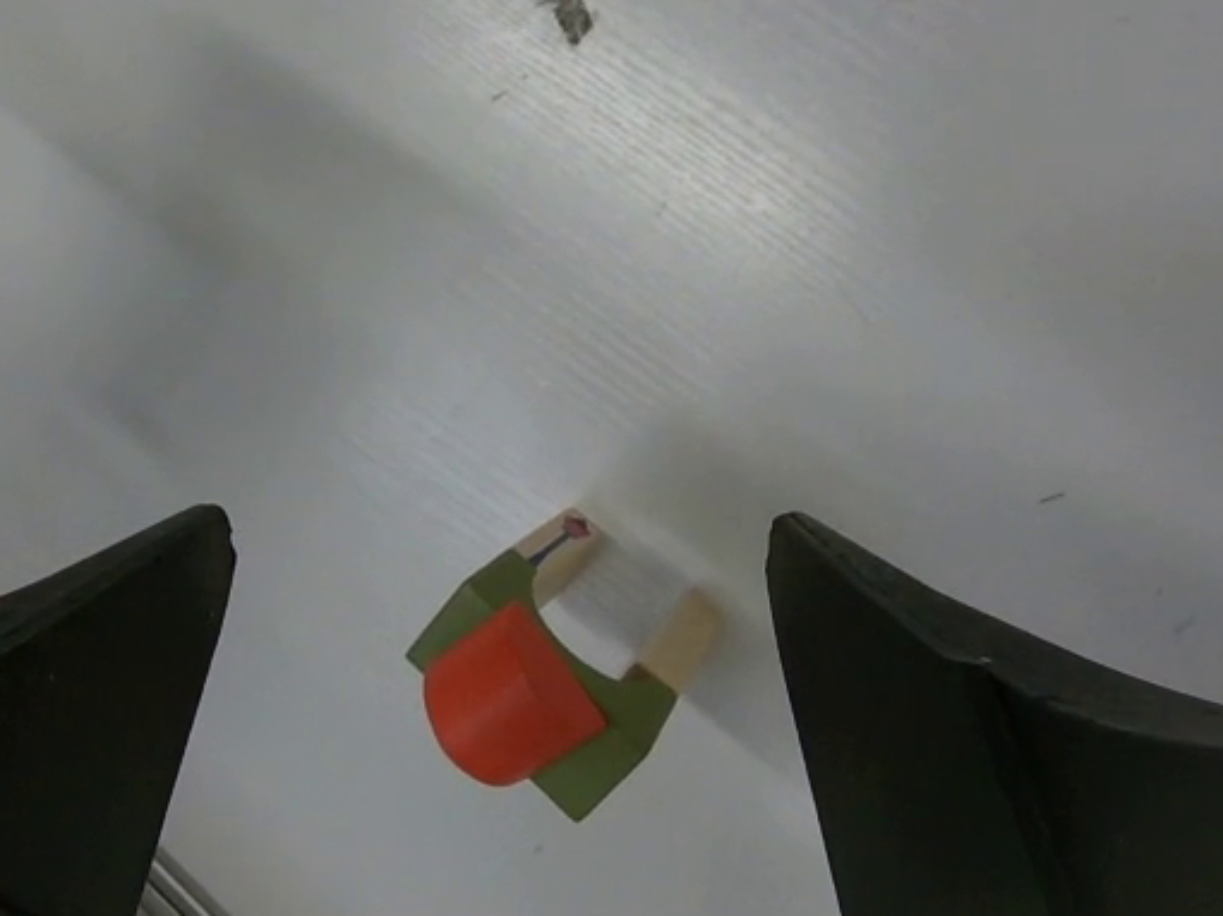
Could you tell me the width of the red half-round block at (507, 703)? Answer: 3.5 cm
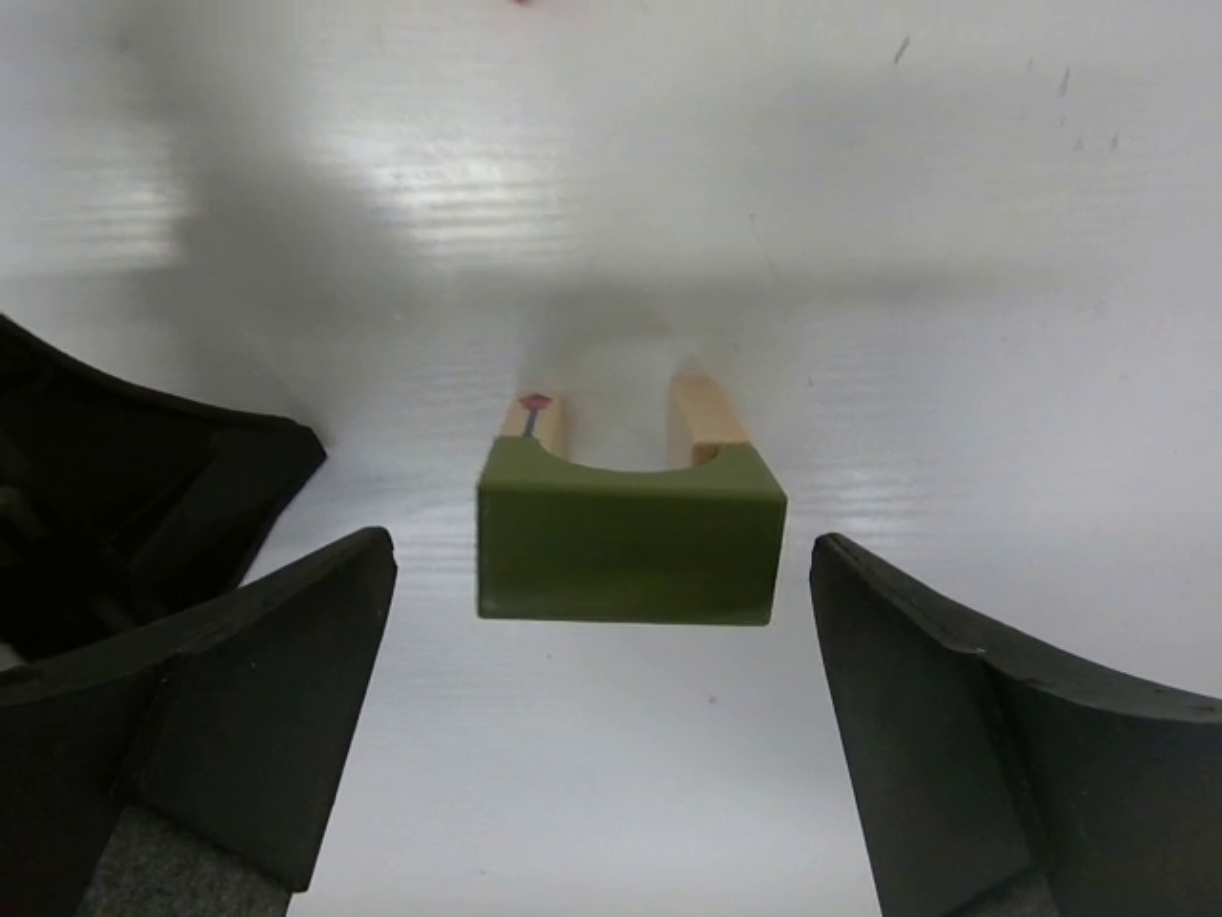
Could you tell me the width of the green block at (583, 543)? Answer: 3.0 cm
